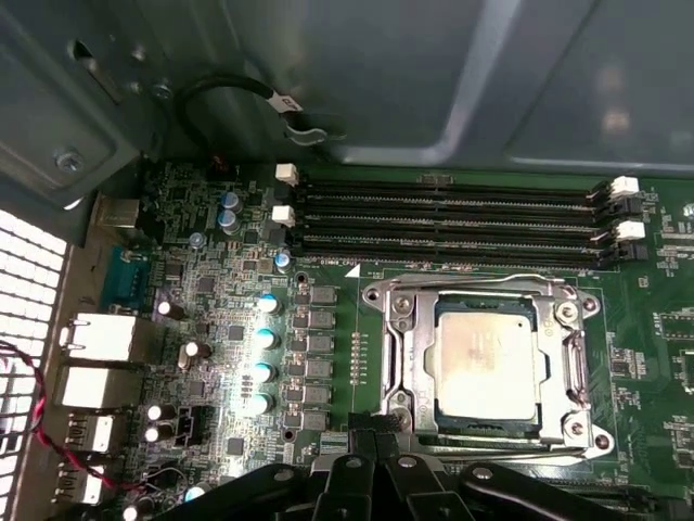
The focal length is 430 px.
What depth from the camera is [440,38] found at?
0.135 m

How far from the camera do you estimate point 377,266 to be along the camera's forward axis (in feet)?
0.634

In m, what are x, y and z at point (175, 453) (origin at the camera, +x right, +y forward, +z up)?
(-0.070, 0.174, -0.076)

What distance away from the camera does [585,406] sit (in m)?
0.170

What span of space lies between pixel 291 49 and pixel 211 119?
0.050 meters

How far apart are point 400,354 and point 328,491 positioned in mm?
90

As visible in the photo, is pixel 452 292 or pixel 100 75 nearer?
pixel 100 75

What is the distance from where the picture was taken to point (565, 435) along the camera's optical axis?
0.547 ft

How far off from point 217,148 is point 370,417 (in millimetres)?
135

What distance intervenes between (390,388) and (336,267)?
0.057 metres

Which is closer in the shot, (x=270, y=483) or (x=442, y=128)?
(x=270, y=483)

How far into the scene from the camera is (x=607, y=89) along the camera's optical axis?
14.9 cm

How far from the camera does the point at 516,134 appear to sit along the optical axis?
0.583ft

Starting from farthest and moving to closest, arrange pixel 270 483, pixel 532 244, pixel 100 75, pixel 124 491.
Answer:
pixel 532 244
pixel 124 491
pixel 100 75
pixel 270 483

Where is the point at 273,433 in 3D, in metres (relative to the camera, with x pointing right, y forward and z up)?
(-0.030, 0.176, -0.069)

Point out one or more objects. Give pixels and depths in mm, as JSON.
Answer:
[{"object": "cpu cover", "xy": [414, 364], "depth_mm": 175}, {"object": "thin metal lever", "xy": [501, 279], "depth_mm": 185}]

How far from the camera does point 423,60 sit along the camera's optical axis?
0.145 metres

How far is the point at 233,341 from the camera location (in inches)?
7.32
